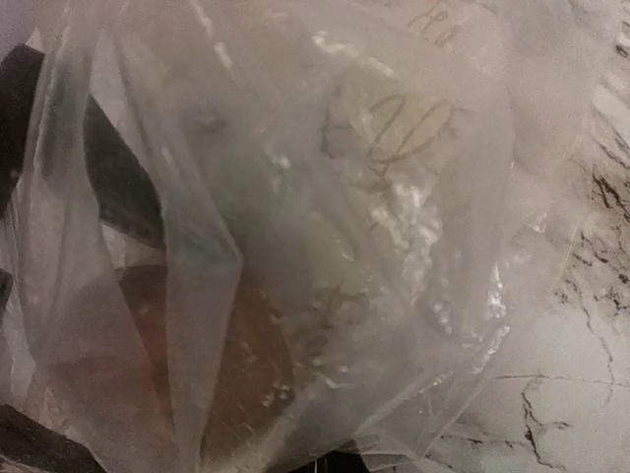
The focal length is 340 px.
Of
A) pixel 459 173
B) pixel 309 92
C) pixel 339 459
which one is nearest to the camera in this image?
pixel 339 459

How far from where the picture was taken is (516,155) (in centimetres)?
7.6

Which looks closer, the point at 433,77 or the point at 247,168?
the point at 433,77

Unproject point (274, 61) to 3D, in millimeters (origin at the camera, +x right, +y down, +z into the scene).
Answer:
(-12, -63, 113)

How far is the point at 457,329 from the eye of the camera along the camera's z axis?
0.258 ft

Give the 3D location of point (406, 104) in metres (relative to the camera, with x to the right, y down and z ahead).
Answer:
(0.029, -0.037, 0.091)

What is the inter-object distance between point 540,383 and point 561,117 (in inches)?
2.80

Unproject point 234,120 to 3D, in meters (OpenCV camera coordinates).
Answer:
(-0.026, -0.041, 0.118)

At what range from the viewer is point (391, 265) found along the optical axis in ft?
0.291

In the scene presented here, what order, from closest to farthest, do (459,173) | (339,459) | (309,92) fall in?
(339,459)
(459,173)
(309,92)

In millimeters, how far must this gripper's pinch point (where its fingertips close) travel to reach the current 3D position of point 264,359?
20

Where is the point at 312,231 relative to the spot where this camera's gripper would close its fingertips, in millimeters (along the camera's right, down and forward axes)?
(1, -53, 6)

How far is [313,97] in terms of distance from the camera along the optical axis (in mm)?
105

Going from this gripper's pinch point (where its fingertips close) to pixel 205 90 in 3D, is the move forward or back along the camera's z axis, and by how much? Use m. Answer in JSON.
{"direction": "forward", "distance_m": 0.032}

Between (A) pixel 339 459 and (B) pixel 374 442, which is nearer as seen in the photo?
(A) pixel 339 459

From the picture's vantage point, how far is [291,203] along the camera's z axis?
0.341ft

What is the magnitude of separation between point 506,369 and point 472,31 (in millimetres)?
96

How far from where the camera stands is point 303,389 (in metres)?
0.091

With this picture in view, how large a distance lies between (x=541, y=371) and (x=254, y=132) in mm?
116

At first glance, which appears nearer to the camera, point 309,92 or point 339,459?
point 339,459

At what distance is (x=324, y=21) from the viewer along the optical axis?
10.5cm

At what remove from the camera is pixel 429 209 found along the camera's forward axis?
0.086 m

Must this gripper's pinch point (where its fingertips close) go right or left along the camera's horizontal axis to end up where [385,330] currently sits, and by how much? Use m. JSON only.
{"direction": "right", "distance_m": 0.020}

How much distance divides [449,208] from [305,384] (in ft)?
0.208

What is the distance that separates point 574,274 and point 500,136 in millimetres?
41

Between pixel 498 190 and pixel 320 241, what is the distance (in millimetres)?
52

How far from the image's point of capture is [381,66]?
95 millimetres
